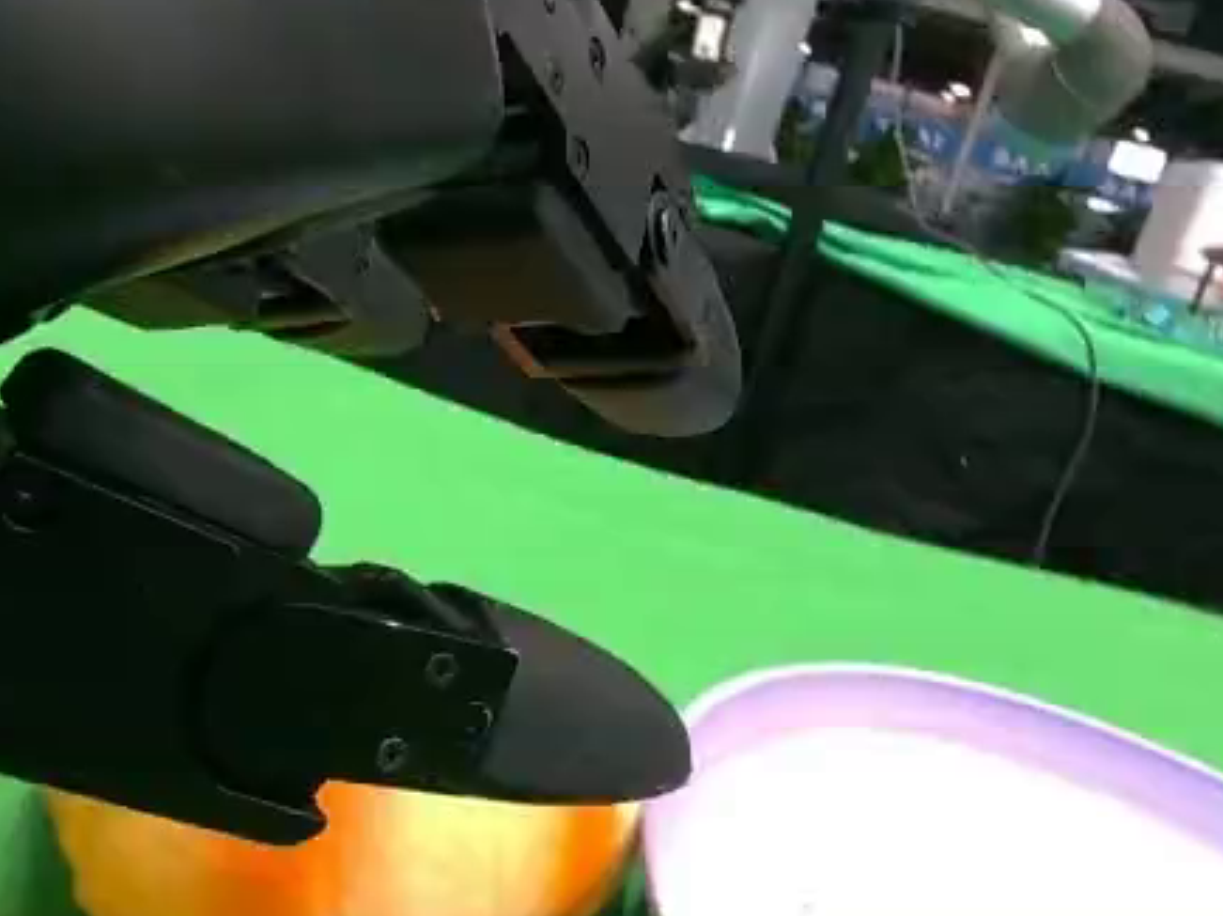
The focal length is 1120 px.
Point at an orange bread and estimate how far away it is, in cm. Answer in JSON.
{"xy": [348, 883], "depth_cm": 15.1}
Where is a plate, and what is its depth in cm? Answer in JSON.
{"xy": [1072, 753], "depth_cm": 27.4}
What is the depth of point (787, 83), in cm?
160.6
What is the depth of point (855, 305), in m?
0.788
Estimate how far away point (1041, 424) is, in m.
0.783
